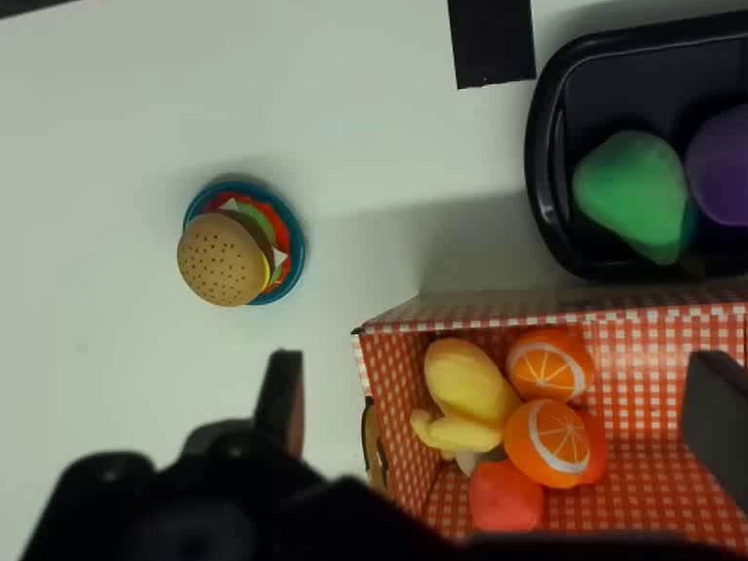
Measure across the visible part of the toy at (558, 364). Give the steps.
Actual size ≈ 5.7 cm
Endpoints: (506, 364), (593, 364)
Size in the image = 593 - 506 = 87 px
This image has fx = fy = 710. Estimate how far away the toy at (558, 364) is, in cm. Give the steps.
Depth = focal length * actual size / size in the image = 710 * 5.7 / 87 = 46.5 cm
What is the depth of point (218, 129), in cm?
52.1
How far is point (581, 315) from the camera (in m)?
0.40
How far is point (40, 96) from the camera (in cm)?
54.7
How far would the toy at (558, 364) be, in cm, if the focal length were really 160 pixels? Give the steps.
Depth = focal length * actual size / size in the image = 160 * 5.7 / 87 = 10.5 cm
